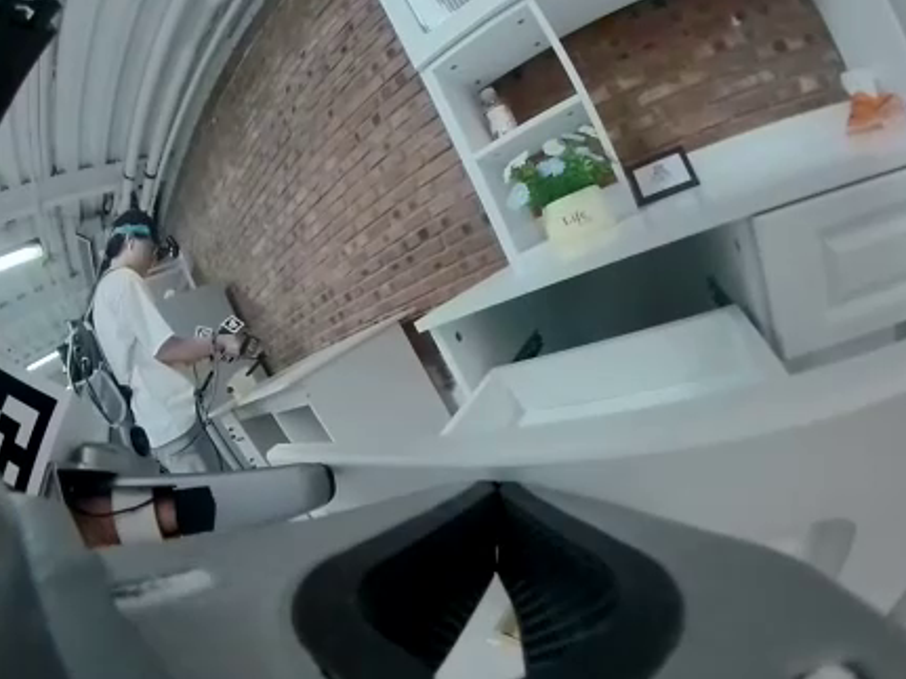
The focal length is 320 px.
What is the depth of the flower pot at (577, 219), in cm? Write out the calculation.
True size ≈ 11.4 cm
Edges: (548, 237), (608, 207)
Size in pixels = sqrt((608 - 548)^2 + (237 - 207)^2) = 67 px
Depth = focal length * true size / size in pixels = 320 * 11.4 / 67 = 54.4 cm
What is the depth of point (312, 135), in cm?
114.9
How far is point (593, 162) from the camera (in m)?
0.488
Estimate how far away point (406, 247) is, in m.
1.186
